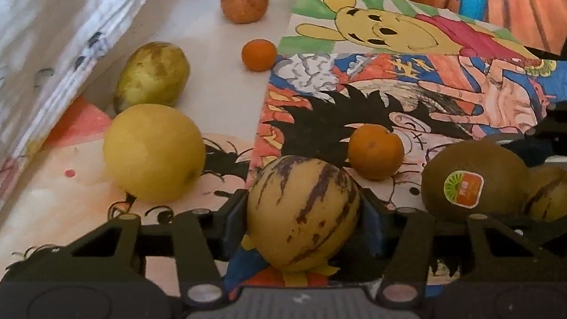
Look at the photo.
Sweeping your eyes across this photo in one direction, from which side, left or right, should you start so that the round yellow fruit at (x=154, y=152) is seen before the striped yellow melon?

Left.

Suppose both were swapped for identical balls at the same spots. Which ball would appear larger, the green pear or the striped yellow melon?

The striped yellow melon.

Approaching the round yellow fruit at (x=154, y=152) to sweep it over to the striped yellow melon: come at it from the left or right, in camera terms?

Left.

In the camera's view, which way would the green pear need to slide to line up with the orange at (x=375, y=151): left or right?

Right.

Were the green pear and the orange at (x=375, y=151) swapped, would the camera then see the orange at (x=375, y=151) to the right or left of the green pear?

Left.

